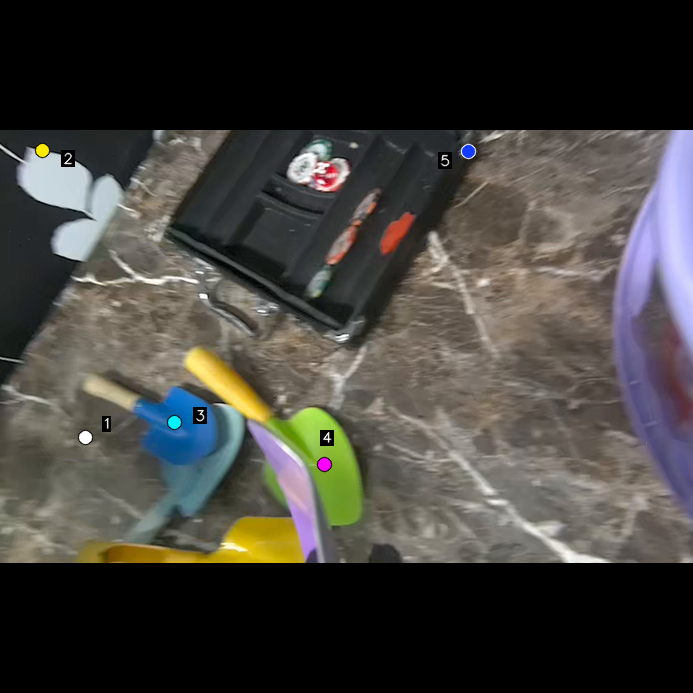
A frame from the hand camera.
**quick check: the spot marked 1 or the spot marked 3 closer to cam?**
the spot marked 3

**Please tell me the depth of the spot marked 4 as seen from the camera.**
33.0 centimetres

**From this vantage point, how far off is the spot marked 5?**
35.0 centimetres

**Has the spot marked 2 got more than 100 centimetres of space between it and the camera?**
no

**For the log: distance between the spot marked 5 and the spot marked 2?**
57.7 centimetres

